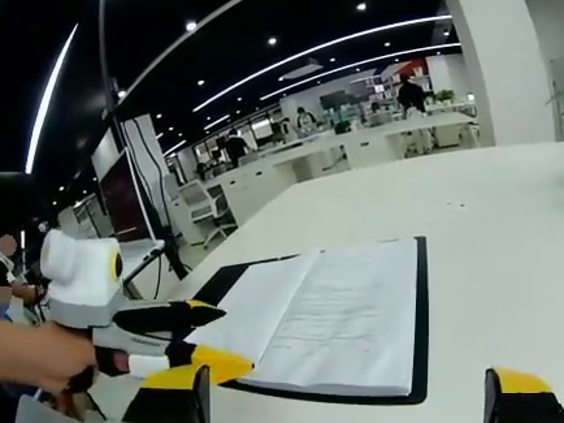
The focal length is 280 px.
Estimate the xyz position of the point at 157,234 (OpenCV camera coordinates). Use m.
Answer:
(-0.331, 0.049, 0.674)

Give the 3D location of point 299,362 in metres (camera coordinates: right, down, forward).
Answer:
(0.014, 0.170, 0.278)

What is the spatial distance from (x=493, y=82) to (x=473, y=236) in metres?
2.489

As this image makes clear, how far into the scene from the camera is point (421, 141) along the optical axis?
4095 millimetres

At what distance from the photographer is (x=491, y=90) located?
183.6 cm

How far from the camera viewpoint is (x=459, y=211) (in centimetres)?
46.9

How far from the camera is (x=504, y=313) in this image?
21.4 centimetres

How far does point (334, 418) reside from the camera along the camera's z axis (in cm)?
20.2

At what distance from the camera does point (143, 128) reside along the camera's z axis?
4.377 meters

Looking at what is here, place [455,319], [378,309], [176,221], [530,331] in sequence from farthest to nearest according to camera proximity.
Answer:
1. [176,221]
2. [378,309]
3. [455,319]
4. [530,331]

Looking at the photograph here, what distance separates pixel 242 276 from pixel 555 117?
356.4 cm

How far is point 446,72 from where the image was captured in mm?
5075

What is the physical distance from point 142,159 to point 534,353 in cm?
495.7

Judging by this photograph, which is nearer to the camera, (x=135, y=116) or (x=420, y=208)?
(x=420, y=208)

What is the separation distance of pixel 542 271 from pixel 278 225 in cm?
67.7

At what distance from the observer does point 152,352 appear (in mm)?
175

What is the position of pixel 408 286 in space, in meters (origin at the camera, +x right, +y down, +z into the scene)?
(0.165, 0.097, 0.322)

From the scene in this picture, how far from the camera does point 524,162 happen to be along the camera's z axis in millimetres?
587

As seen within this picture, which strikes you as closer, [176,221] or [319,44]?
[176,221]

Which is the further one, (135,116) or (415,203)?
(135,116)

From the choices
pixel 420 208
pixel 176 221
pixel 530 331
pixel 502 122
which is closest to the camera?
pixel 530 331

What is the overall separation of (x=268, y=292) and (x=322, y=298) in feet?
0.411

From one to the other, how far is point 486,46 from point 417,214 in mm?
2493
